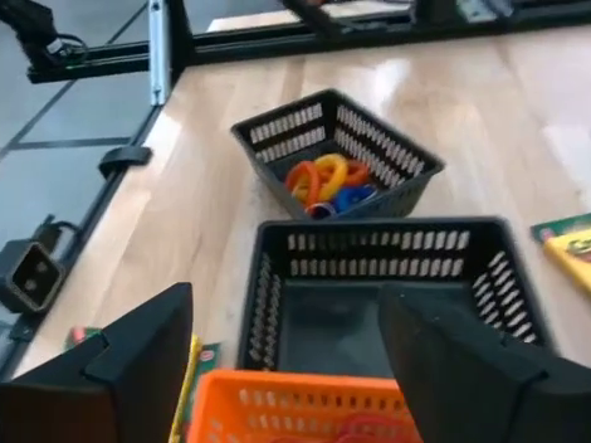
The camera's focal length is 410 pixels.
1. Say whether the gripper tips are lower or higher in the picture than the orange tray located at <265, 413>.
higher
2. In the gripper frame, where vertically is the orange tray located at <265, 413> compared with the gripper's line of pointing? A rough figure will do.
down: 12 cm
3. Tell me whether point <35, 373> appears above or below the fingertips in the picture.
below
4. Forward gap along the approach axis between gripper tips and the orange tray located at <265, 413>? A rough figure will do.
approx. 8 cm
